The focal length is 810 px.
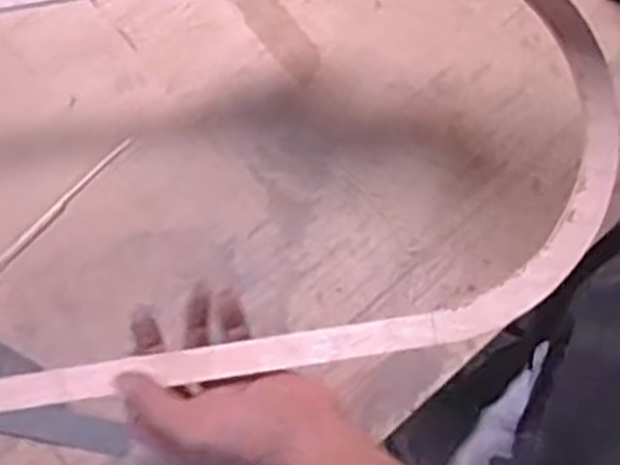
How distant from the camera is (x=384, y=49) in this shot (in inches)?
28.11

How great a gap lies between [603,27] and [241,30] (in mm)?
330

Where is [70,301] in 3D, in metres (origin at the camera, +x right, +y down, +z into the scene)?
(-0.199, 0.054, 0.688)

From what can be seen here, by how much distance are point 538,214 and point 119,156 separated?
362 mm

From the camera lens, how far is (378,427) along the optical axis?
26.72 inches

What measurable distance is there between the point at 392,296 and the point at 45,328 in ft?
0.939

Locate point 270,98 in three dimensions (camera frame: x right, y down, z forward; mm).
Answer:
(-35, -121, 712)

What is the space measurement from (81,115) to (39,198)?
0.080m

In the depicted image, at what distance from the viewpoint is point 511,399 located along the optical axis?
2.326 feet

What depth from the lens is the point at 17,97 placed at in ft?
2.320

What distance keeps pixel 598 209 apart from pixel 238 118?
1.045ft

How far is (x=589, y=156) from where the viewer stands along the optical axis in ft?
1.767

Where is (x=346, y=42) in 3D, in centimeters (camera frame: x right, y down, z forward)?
(3.3, -17.3, 71.6)

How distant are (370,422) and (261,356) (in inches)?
6.99

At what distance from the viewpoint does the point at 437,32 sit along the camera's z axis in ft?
2.331

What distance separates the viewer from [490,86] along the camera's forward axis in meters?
0.701

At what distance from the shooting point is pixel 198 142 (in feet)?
2.323

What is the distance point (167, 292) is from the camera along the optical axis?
68.9 centimetres
